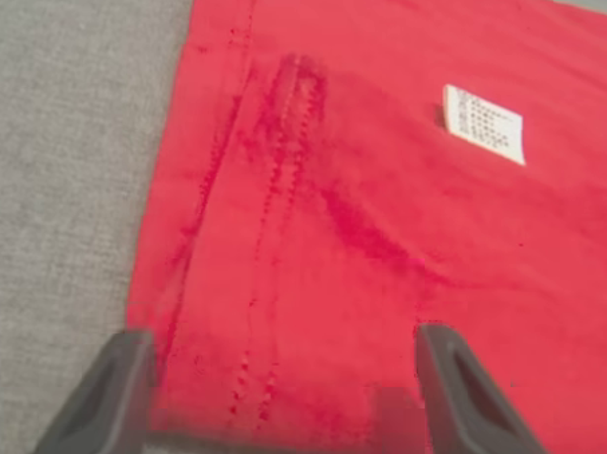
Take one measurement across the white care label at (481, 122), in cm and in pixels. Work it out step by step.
Actual span ≈ 2.4 cm
Endpoints: (444, 106), (521, 140)
Apparent span = √((521 − 444)² + (140 − 106)²) = 84 px
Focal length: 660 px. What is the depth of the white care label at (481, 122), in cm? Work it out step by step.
Distance from the camera = focal length × actual span ÷ apparent span = 660 × 2.4 ÷ 84 = 18.9 cm
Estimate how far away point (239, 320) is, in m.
0.12
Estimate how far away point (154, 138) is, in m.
0.16
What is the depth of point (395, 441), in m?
0.12
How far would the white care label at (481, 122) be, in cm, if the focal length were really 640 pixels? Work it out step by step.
Distance from the camera = focal length × actual span ÷ apparent span = 640 × 2.4 ÷ 84 = 18.3 cm
